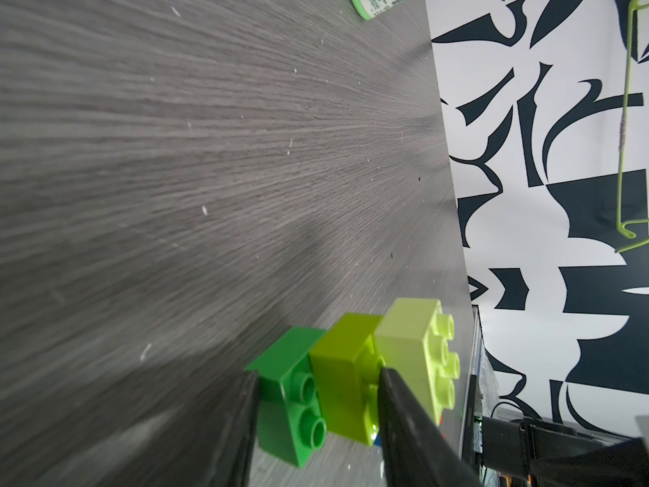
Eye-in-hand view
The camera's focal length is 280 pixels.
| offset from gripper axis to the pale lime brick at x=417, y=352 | right by 0.034 m, up by 0.017 m |
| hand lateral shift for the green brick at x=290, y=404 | left by 0.006 m |
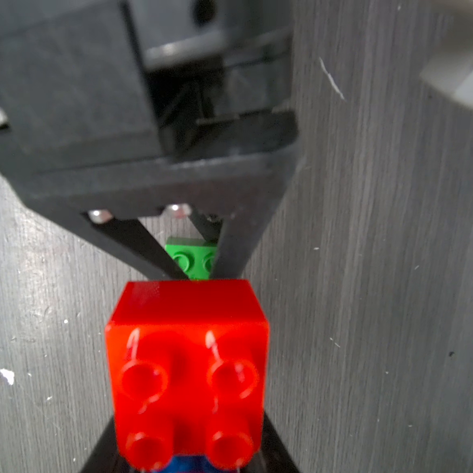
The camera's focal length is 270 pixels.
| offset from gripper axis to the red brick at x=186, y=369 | left by 0.003 m, up by 0.040 m |
